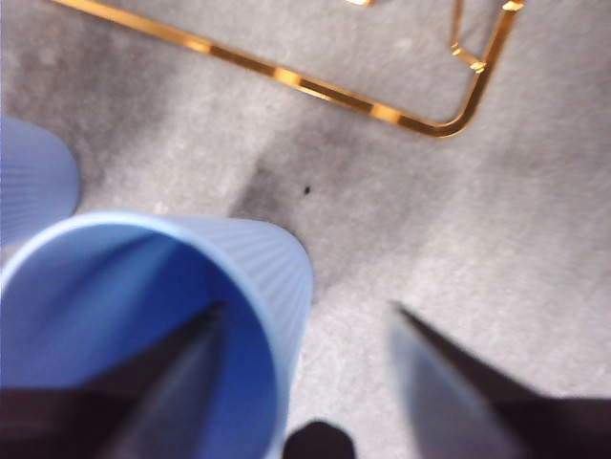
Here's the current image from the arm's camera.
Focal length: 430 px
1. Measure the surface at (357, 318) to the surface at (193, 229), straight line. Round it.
12 cm
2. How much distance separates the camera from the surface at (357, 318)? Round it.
21 cm
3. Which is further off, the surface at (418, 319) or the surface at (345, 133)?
the surface at (345, 133)
